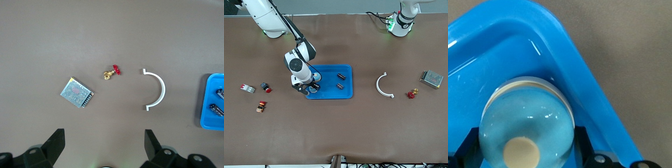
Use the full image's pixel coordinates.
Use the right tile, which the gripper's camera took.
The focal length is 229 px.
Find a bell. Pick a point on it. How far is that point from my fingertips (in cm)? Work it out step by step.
Where the fingertips would meet: pixel (528, 136), depth ≈ 16.4 cm
Bell: pixel (526, 131), depth ≈ 12.2 cm
Ahead = object depth - fingertip depth = 12.2 - 16.4 = -4.2 cm
Right of the fingertips ≈ 0.2 cm
Down from the fingertips ≈ -1.8 cm
Straight-line distance = √(ahead² + right² + down²) = √((-4.2)² + 0.2² + (-1.8)²) = 4.6 cm
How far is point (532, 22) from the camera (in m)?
0.127
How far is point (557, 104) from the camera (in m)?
0.130
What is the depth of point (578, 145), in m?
0.131
